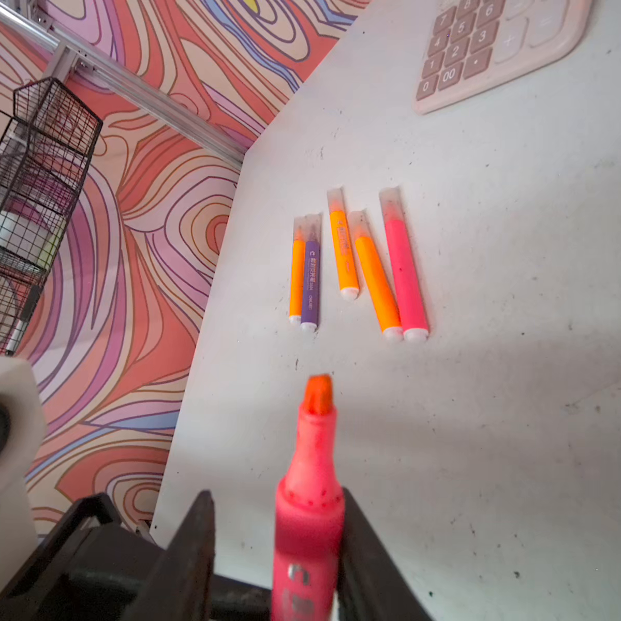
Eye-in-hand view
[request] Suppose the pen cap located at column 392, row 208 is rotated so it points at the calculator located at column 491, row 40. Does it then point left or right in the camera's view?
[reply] right
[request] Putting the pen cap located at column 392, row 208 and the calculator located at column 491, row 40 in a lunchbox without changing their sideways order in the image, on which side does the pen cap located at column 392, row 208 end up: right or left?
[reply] left
